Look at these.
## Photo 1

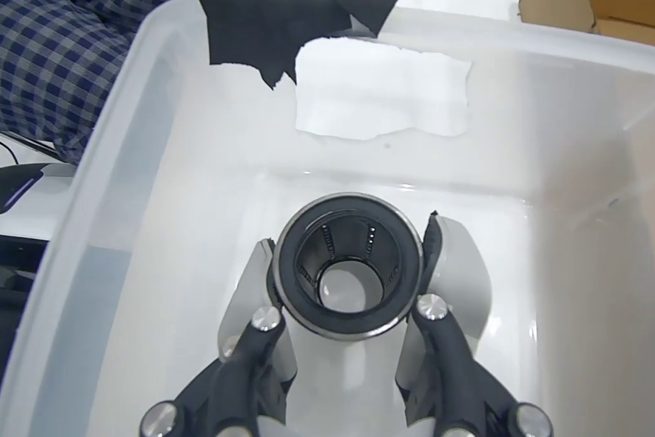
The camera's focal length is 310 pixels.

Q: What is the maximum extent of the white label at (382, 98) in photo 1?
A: The longest visible dimension of the white label at (382, 98) in photo 1 is 6.9 centimeters.
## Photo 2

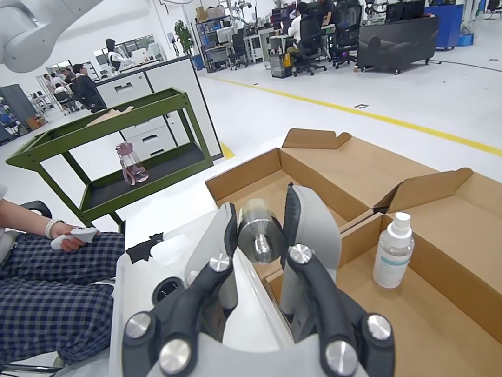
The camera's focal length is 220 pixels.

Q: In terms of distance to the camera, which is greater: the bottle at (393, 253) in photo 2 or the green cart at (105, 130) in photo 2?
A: Between the bottle at (393, 253) in photo 2 and the green cart at (105, 130) in photo 2, the object deeper in the scene is the green cart.
